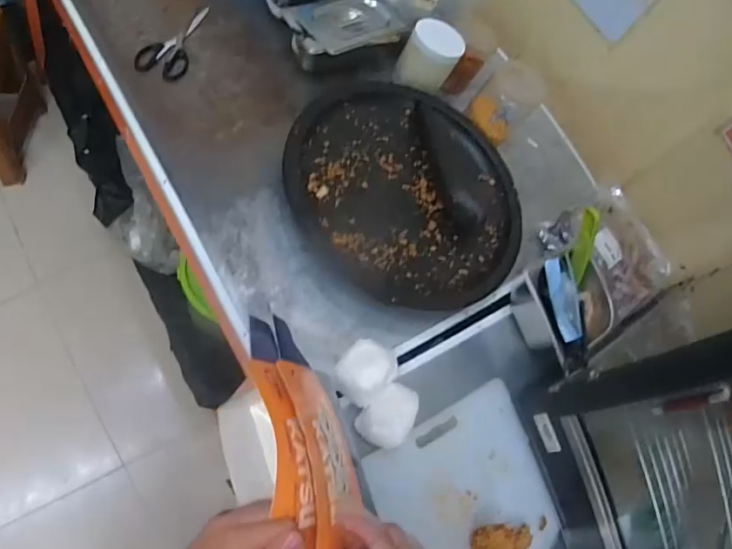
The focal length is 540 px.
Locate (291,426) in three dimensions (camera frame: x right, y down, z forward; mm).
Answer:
(-59, 123, 422)

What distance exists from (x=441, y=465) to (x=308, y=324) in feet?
0.911

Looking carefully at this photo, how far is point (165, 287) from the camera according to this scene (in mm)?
1300

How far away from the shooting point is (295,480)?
0.405 meters

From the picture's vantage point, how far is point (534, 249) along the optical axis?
0.927m

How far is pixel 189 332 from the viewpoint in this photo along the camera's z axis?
1.324m

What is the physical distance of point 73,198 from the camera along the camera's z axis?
136.2cm

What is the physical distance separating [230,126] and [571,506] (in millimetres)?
775

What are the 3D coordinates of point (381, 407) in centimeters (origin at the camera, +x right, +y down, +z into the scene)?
(2.3, 16.8, 67.7)

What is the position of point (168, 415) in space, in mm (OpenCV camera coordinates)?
(-531, 382, 1352)

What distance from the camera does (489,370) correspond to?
81.8 cm

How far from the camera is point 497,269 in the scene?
79.0cm

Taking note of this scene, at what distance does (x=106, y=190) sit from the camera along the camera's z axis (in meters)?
1.344

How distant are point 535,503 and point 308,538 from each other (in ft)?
1.631

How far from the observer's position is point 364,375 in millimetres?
670
